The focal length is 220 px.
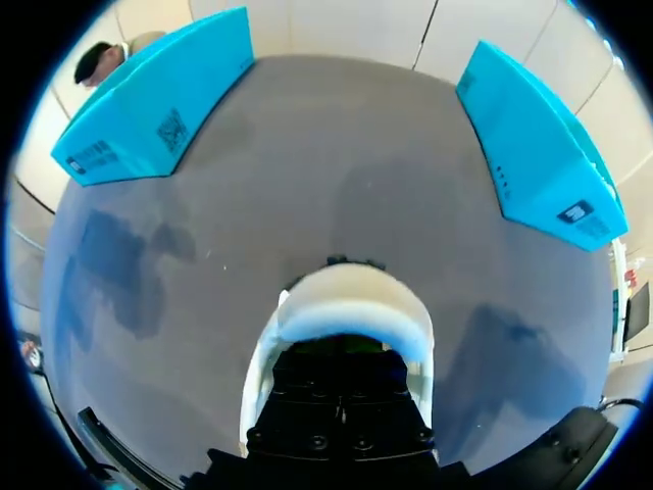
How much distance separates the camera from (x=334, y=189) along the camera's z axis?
0.641ft

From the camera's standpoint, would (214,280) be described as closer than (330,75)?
Yes

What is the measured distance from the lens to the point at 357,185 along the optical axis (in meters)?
0.199

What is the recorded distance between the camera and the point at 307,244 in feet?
0.582

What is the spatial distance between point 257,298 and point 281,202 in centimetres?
8.7

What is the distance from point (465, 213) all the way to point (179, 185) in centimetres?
32.1

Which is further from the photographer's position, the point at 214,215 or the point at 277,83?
the point at 277,83

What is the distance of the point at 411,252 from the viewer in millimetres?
183

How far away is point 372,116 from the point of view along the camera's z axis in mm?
234

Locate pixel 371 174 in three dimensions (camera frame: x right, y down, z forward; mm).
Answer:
(31, -77, 205)

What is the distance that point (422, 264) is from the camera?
0.594ft

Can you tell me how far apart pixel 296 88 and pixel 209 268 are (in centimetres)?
27.4

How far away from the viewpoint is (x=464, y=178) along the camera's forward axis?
0.716 feet

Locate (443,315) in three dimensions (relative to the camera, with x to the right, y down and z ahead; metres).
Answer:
(0.090, 0.057, 0.168)

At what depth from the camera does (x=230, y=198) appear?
18.4cm

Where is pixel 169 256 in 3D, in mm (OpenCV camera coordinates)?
(-167, 6, 161)

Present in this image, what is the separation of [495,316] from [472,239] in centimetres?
8.5

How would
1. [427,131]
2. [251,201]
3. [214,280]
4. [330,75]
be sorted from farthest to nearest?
[330,75] > [427,131] > [251,201] > [214,280]

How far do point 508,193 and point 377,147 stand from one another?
172mm

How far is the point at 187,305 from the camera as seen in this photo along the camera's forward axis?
15.1 cm

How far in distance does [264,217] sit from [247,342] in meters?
0.108

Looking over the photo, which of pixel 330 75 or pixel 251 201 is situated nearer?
pixel 251 201

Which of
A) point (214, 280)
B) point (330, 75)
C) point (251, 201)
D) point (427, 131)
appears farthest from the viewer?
point (330, 75)
